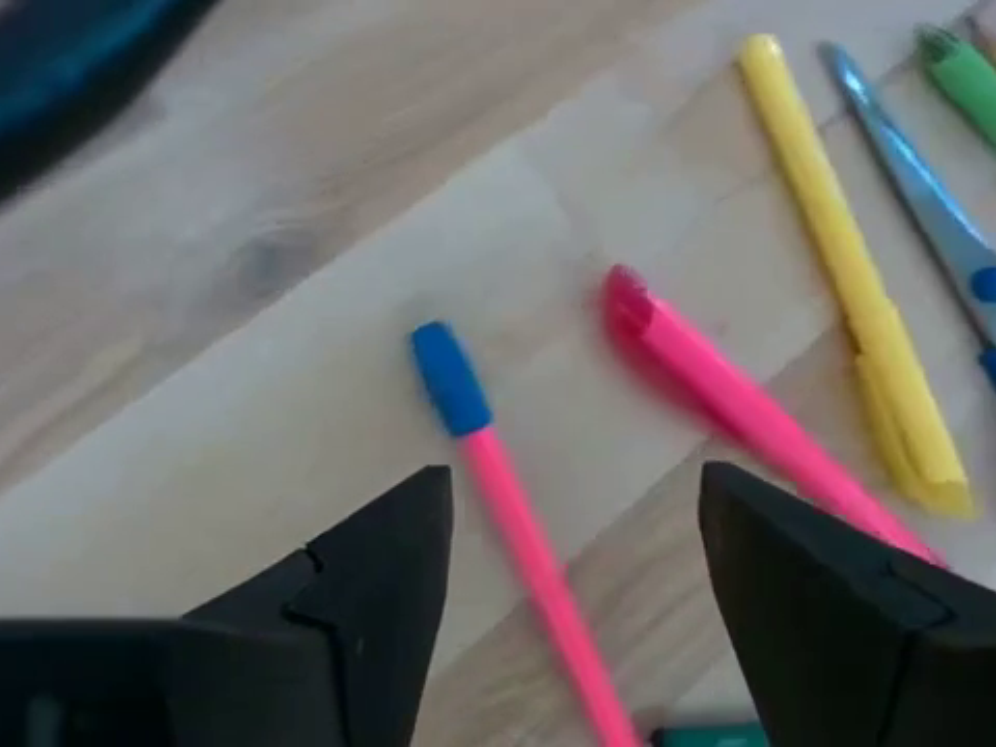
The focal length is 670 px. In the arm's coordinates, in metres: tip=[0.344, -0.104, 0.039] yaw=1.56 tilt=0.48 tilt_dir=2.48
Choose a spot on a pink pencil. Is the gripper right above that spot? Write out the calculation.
Pink pencil: at (476, 424)
Going straight down, the gripper lands at: (507, 471)
Offset right in the picture ≈ -0.007 m
Offset up in the picture ≈ 0.011 m
Picture right, in the arm's axes = (cos(yaw), sin(yaw)) = (cos(1.56), sin(1.56)) = (0.011, 1.000)
Picture up, in the arm's axes = (-sin(yaw), cos(yaw)) = (-1.000, 0.011)
Move = offset right × picture right + offset up × picture up = -0.007 × (0.011, 1.000) + 0.011 × (-1.000, 0.011) = (-0.011, -0.007) m
Target = tip + move = (0.344, -0.104) + (-0.011, -0.007) = (0.333, -0.111) m
Length of the move = √((-0.011)² + (-0.007)²) = 0.013 m
Lined up (within 0.02 m)? 0.013 < 0.02, so yes
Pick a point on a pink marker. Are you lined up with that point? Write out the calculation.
Pink marker: at (743, 418)
Going straight down, the gripper lands at: (507, 471)
Offset right in the picture ≈ 0.058 m
Offset up in the picture ≈ 0.012 m
Picture right, in the arm's axes = (cos(yaw), sin(yaw)) = (cos(1.56), sin(1.56)) = (0.011, 1.000)
Picture up, in the arm's axes = (-sin(yaw), cos(yaw)) = (-1.000, 0.011)
Move = offset right × picture right + offset up × picture up = 0.058 × (0.011, 1.000) + 0.012 × (-1.000, 0.011) = (-0.011, 0.058) m
Target = tip + move = (0.344, -0.104) + (-0.011, 0.058) = (0.333, -0.046) m
Length of the move = √((-0.011)² + 0.058²) = 0.059 m
Lined up (within 0.02 m)? 0.059 ≥ 0.02, so no
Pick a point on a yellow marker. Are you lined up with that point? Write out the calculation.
Yellow marker: at (847, 272)
Going straight down, the gripper lands at: (507, 471)
Offset right in the picture ≈ 0.089 m
Offset up in the picture ≈ 0.048 m
Picture right, in the arm's axes = (cos(yaw), sin(yaw)) = (cos(1.56), sin(1.56)) = (0.011, 1.000)
Picture up, in the arm's axes = (-sin(yaw), cos(yaw)) = (-1.000, 0.011)
Move = offset right × picture right + offset up × picture up = 0.089 × (0.011, 1.000) + 0.048 × (-1.000, 0.011) = (-0.047, 0.090) m
Target = tip + move = (0.344, -0.104) + (-0.047, 0.090) = (0.297, -0.014) m
Length of the move = √((-0.047)² + 0.090²) = 0.102 m
Lined up (within 0.02 m)? 0.102 ≥ 0.02, so no
